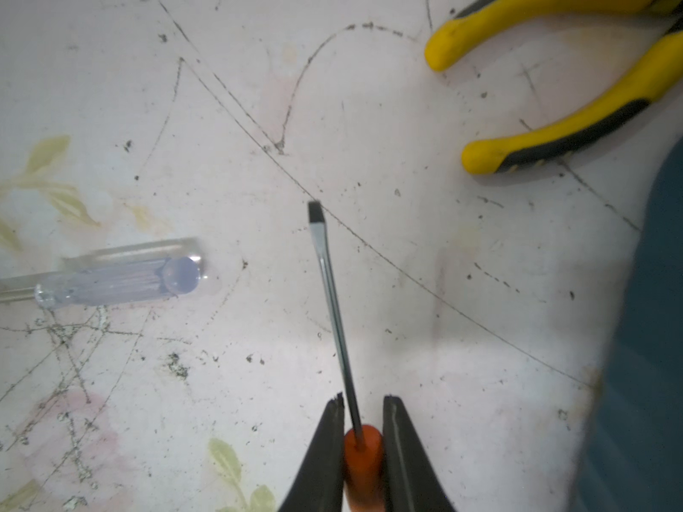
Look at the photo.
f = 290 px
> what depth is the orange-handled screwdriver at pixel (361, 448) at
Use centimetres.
7.1 cm
